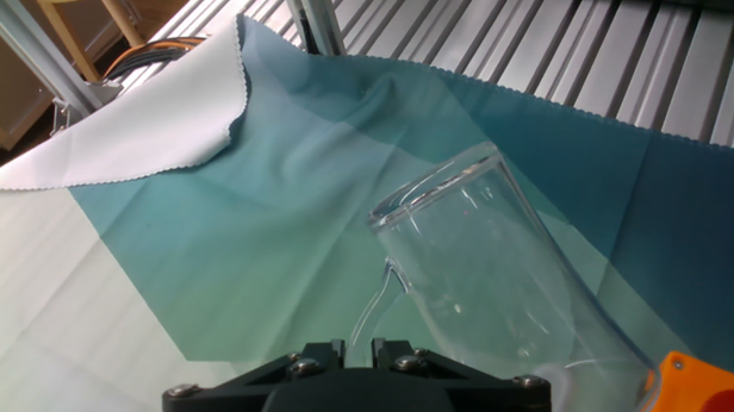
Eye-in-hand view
### Tell me the distance from the viewpoint to the cup at <495, 276>.
Options: 63.7 cm | 95.9 cm | 42.3 cm | 28.1 cm
42.3 cm

### Next: the point at <610, 118> or the orange box at <703, 384>, which is closer to the camera?
Options: the point at <610, 118> | the orange box at <703, 384>
the orange box at <703, 384>

### Which is farther from the spot the photo was taken from, the point at <501, 363> or the point at <374, 45>?
Options: the point at <374, 45> | the point at <501, 363>
the point at <374, 45>

### Give me the depth of the point at <644, 163>.
Options: 46.9 cm | 30.4 cm
46.9 cm

### Depth of the point at <678, 183> from the viewer?
Options: 21.1 cm | 45.2 cm
45.2 cm

### Checking: how far is the orange box at <703, 384> from the cup at <495, 276>?
Options: 29.3 cm | 15.5 cm
15.5 cm

### i need the depth for the point at <273, 301>
Options: 46.5 cm | 87.2 cm
46.5 cm

### Please report the distance between the lens and the point at <55, 357>.
Options: 149.7 cm | 26.9 cm | 84.5 cm | 47.7 cm
47.7 cm

